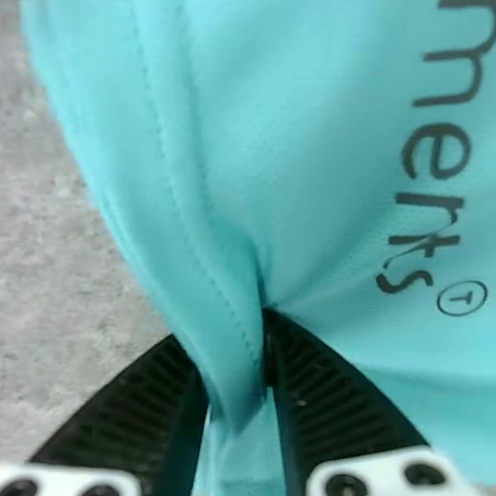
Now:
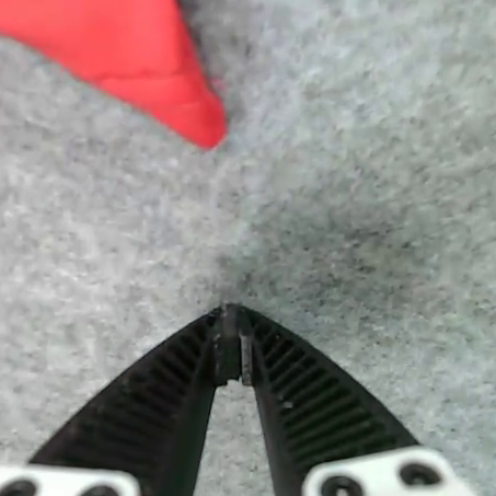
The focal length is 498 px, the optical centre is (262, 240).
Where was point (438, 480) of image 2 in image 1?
on the gripper
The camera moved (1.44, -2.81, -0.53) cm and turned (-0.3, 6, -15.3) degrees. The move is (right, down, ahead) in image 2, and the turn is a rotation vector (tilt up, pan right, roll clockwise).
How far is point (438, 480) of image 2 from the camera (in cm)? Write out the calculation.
In image 1: it moves with the camera, so can't triangulate
Depth ≈ 7.5 cm
